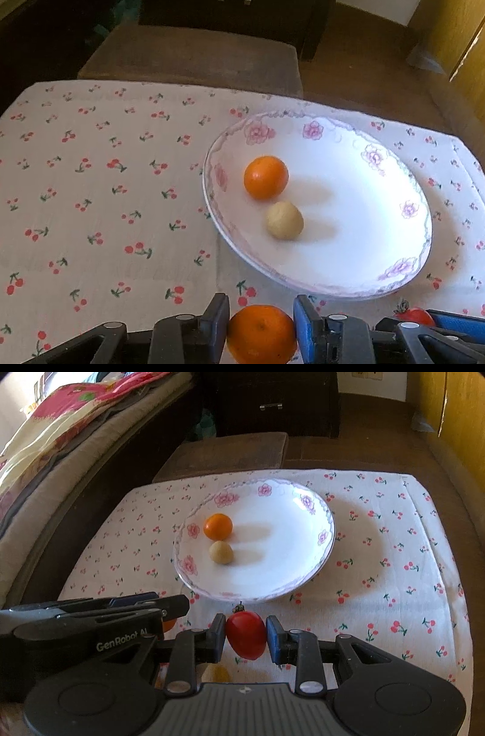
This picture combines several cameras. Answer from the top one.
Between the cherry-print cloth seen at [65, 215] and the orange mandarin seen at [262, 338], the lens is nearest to the orange mandarin.
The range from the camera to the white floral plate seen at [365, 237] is 25.9 cm.
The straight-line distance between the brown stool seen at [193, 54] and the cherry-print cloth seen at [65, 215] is 27.2 cm.
